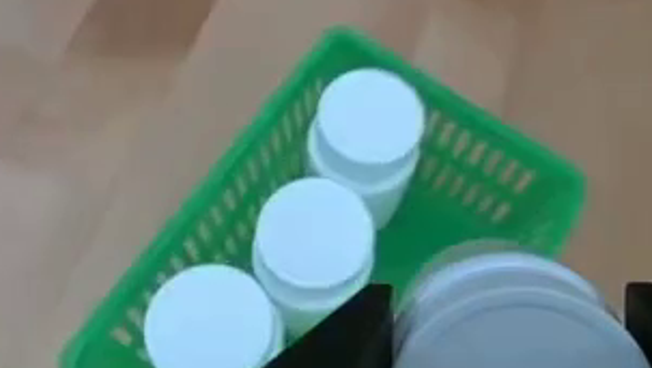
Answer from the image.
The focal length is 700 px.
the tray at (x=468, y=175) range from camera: 0.273 metres
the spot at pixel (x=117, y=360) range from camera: 0.221 metres
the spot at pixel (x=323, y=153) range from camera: 0.231 metres
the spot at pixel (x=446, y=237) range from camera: 0.293 metres
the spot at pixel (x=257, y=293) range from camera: 0.210 metres
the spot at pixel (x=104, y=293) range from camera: 0.279 metres
